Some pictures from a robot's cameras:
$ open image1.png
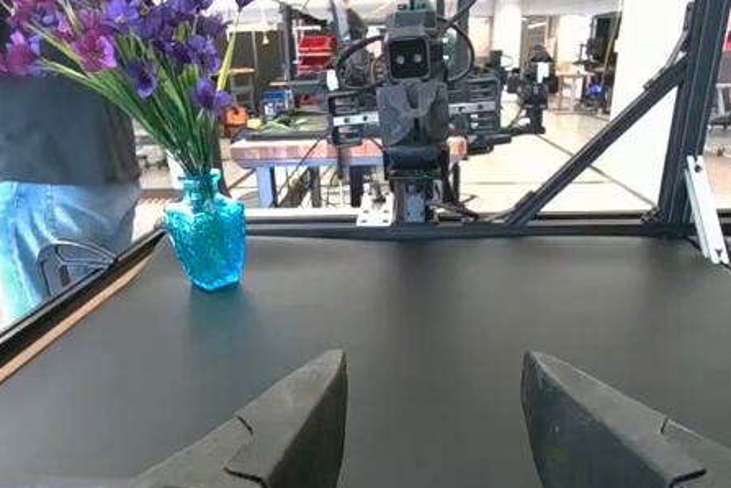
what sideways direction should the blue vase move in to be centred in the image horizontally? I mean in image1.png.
right
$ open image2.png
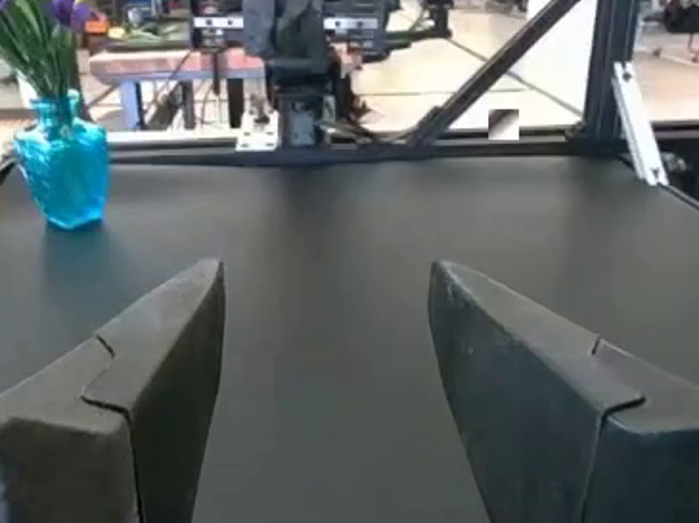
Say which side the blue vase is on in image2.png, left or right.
left
